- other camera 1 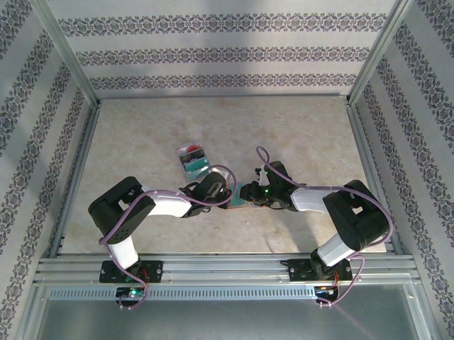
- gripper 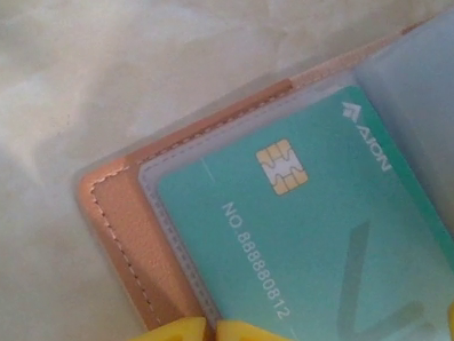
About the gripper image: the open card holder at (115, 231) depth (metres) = 0.09
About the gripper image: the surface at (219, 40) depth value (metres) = 0.12
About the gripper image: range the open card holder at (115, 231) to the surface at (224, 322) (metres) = 0.03
